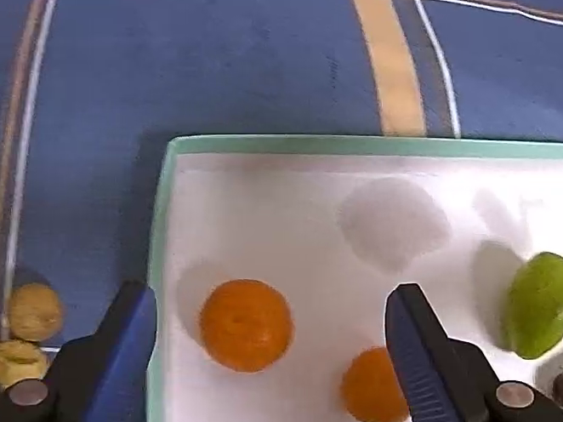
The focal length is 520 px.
> Can you tell whether the tangerine seen at (245,317) is broader than 7 centimeters?
No
> Where along the depth axis is the tangerine seen at (245,317), counting from the camera? Reply in plain English.
The tangerine seen at (245,317) appears at a camera distance of 19.6 centimeters.
> Based on this photo, what's the distance between the tangerine seen at (245,317) and the white tray seen at (245,206)? Reply in plain English.
The tangerine seen at (245,317) and the white tray seen at (245,206) sit about 6.7 centimeters from each other.
> Guess how far the white tray seen at (245,206) is from the lens. Reply in plain English.
The white tray seen at (245,206) is at a depth of 25.1 centimeters.
